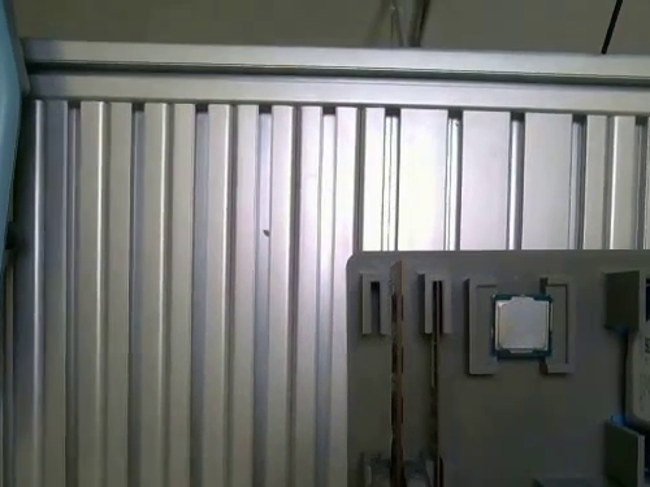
Judging by the image, how wide do you think the small square silver processor is? Answer in cm. Format: JSON Answer: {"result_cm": 3.3}
camera to the small square silver processor distance pls
Answer in cm. Format: JSON Answer: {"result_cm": 30.3}
